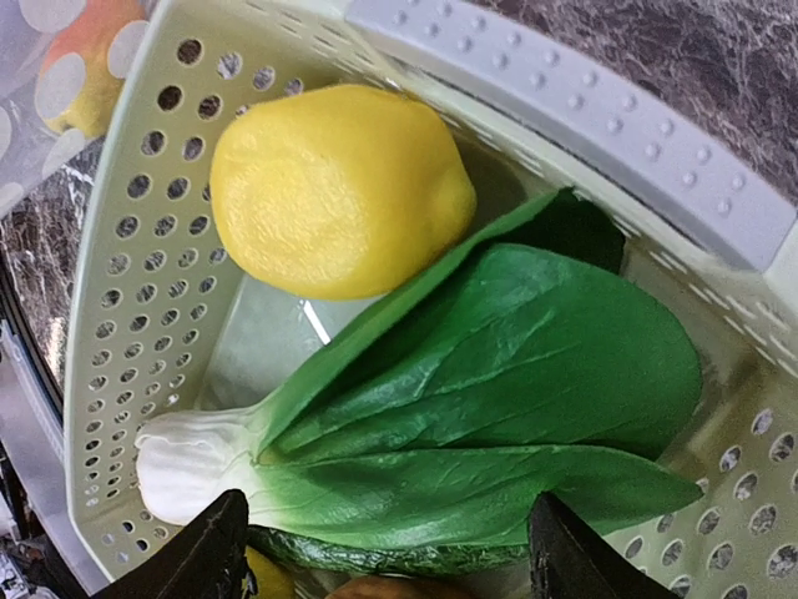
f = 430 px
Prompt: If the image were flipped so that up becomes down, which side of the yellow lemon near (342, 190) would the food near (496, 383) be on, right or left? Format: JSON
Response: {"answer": "right"}

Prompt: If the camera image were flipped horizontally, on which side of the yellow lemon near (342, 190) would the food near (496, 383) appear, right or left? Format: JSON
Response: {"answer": "left"}

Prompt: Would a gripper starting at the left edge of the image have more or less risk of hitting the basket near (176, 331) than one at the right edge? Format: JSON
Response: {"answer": "more"}

